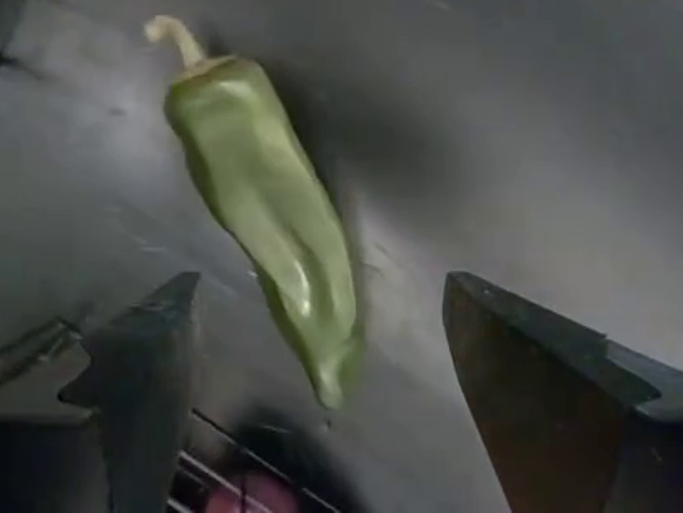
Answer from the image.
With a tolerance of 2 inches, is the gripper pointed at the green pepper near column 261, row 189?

yes

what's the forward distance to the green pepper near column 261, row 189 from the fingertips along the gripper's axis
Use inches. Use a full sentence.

Measured along the approach axis, the fingertips are short of the green pepper near column 261, row 189 by 2.8 inches.

